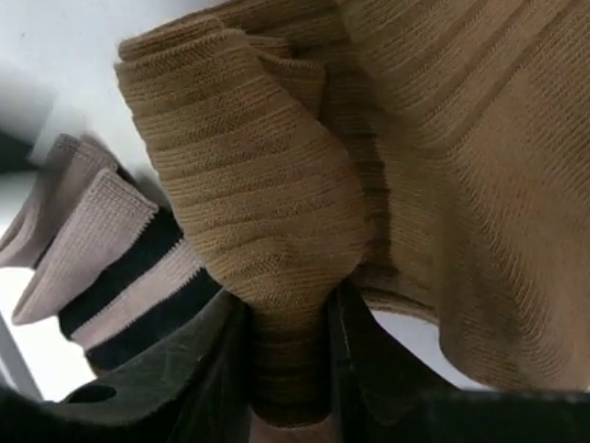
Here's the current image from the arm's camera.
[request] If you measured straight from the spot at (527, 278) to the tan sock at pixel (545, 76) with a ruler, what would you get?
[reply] 3.6 cm
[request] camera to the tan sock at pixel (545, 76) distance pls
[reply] 9.9 cm
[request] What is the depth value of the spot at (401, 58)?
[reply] 10.4 cm
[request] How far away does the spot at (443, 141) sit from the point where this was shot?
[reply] 10.7 cm
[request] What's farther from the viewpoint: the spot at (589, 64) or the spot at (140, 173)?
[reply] the spot at (140, 173)
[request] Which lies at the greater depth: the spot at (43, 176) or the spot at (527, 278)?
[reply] the spot at (43, 176)
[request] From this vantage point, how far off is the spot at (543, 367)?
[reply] 11.4 cm
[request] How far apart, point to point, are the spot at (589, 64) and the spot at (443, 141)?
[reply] 2.7 cm
